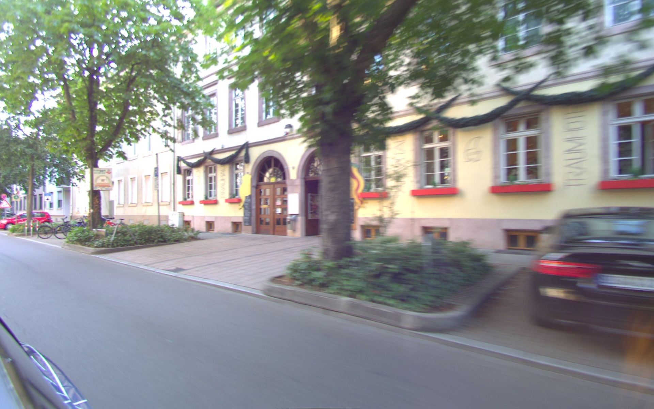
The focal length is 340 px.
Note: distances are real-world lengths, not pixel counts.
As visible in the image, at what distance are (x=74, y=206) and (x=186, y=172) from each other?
22.1 meters

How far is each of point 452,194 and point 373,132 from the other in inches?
206

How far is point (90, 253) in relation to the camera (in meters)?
11.6

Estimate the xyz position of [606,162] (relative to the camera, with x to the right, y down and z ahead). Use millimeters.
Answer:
(6760, -947, 8082)

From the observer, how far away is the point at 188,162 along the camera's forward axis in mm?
20361

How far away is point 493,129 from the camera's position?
31.7 ft

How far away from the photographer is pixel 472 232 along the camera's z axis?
9.98 metres

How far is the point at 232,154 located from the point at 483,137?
12140mm

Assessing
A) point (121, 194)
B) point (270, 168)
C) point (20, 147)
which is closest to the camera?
point (270, 168)

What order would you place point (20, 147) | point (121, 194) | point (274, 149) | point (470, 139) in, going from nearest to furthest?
point (470, 139) < point (274, 149) < point (20, 147) < point (121, 194)

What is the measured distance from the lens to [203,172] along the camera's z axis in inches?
761

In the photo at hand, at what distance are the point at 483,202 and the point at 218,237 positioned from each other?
1140cm

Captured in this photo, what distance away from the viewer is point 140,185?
24.6 m

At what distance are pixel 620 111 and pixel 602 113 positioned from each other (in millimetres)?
748

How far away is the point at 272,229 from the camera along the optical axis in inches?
627

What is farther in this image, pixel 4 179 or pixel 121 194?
pixel 4 179

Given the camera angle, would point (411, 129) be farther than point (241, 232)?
No

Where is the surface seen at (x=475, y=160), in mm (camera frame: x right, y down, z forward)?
(4502, -1214, 9947)

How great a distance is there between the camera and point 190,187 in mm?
20640

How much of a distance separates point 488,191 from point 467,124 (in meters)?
1.98

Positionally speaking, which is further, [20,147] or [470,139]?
[20,147]

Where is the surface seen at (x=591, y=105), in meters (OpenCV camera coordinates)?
(6.55, -2.31, 8.28)

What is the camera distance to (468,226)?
10.0 m
